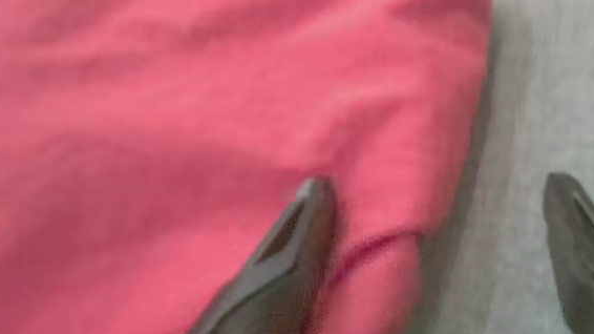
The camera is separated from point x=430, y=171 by 10.3 centimeters.
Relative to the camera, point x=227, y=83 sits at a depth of 13.1 centimeters.
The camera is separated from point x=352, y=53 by 12.2 centimeters.
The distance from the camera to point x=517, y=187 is 10.9 centimeters.
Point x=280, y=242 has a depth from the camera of 9.6 centimeters.
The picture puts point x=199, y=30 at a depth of 13.9 centimeters.
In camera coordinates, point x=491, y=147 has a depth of 11.9 centimeters.
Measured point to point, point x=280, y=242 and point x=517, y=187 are 5.4 centimeters apart.
